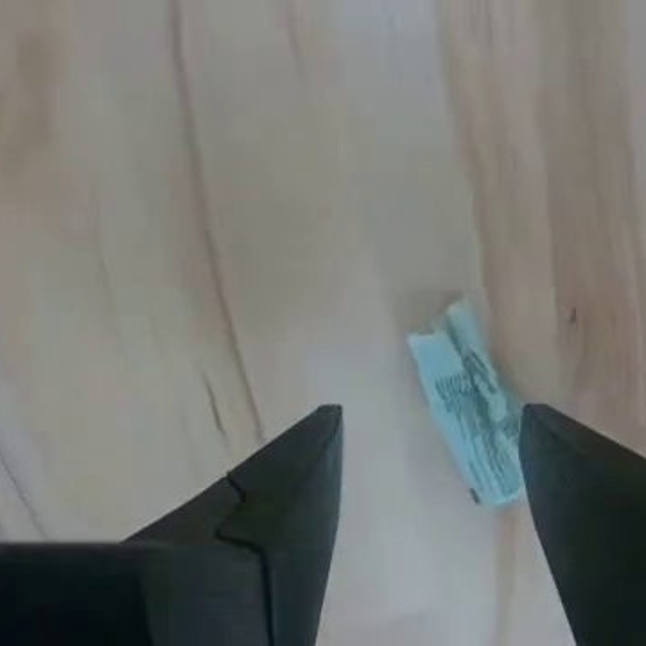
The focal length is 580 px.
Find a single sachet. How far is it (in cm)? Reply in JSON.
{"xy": [465, 422], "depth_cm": 14.4}
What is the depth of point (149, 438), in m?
0.14
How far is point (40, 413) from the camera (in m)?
0.14
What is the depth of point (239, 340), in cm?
13.6
